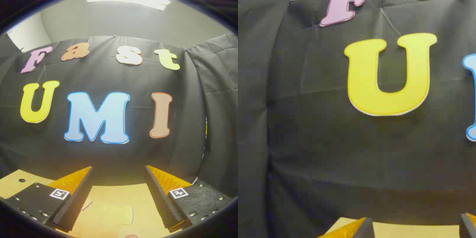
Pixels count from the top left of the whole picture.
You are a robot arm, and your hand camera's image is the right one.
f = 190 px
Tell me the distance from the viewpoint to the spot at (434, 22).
Approximately 653 mm.

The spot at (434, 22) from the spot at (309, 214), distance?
Approximately 1151 mm.

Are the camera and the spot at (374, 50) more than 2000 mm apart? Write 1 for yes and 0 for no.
0

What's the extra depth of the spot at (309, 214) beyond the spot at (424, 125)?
Approximately 196 mm.

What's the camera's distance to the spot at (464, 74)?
Approximately 587 mm.

